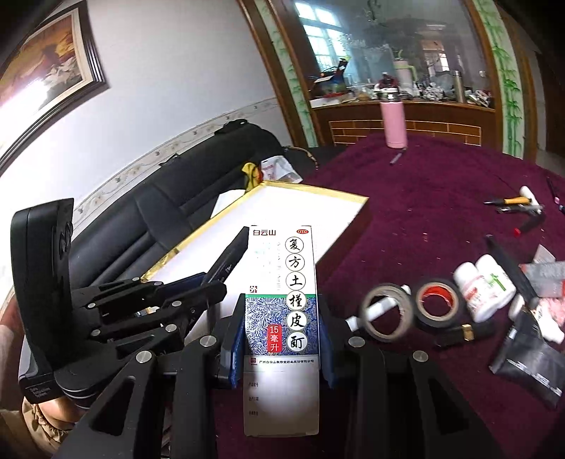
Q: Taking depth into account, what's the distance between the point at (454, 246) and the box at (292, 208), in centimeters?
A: Roughly 26.0 cm
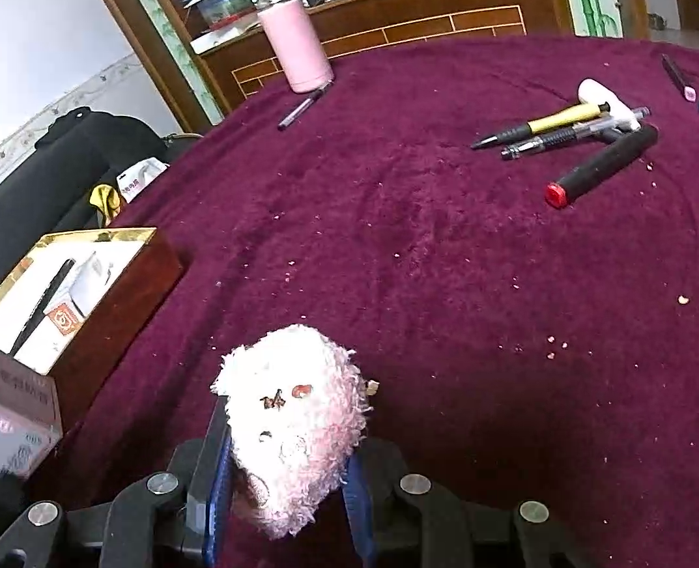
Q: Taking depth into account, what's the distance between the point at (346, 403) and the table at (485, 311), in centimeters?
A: Roughly 11.2 cm
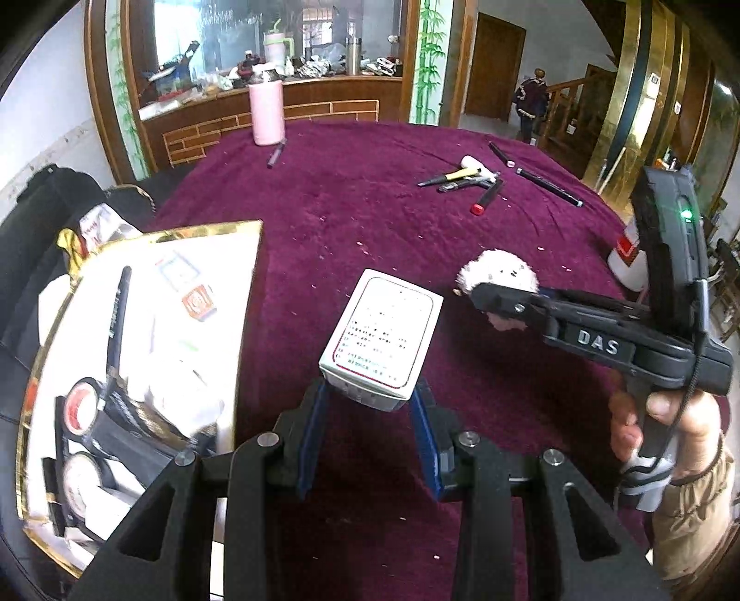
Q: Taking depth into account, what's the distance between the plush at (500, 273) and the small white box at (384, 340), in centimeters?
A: Roughly 11.4 cm
